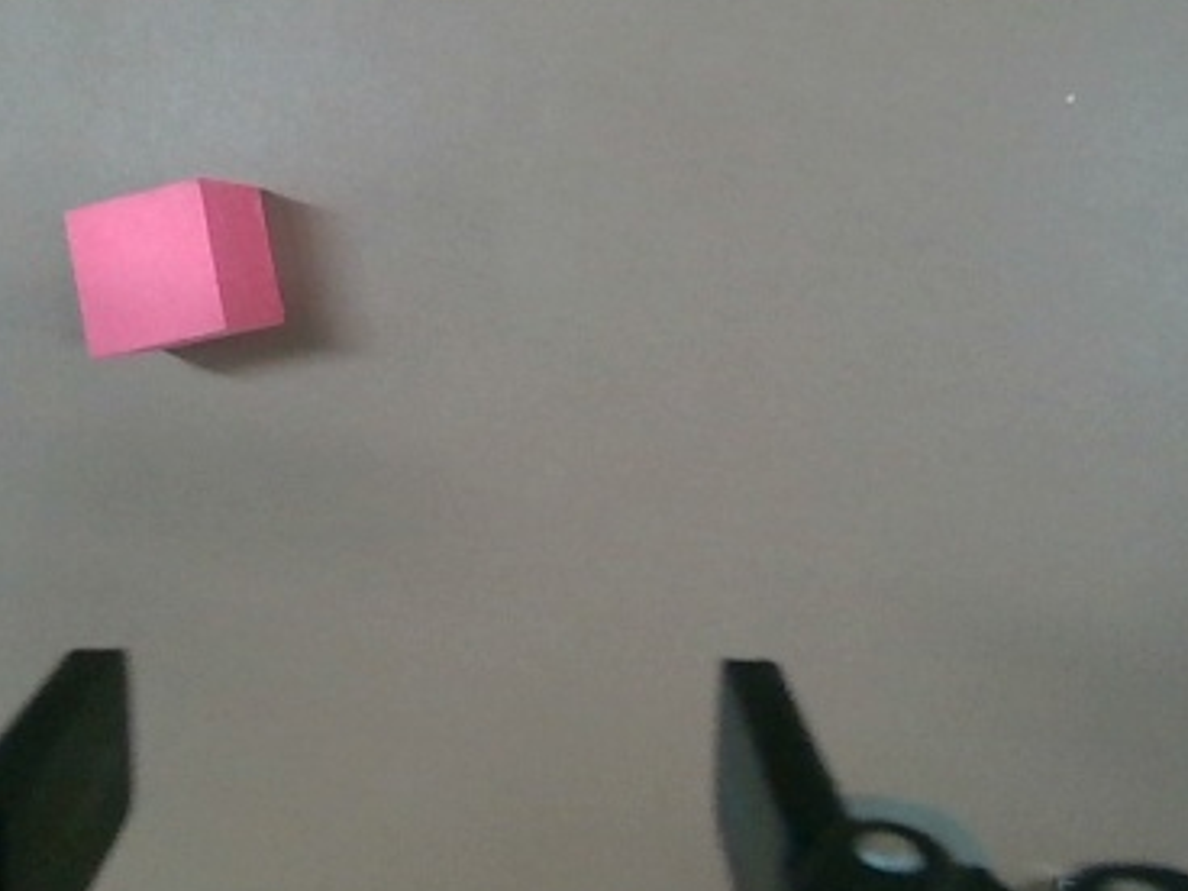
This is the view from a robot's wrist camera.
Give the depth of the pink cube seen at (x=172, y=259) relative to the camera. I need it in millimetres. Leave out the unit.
477
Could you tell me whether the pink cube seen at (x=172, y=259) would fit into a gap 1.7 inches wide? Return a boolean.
False
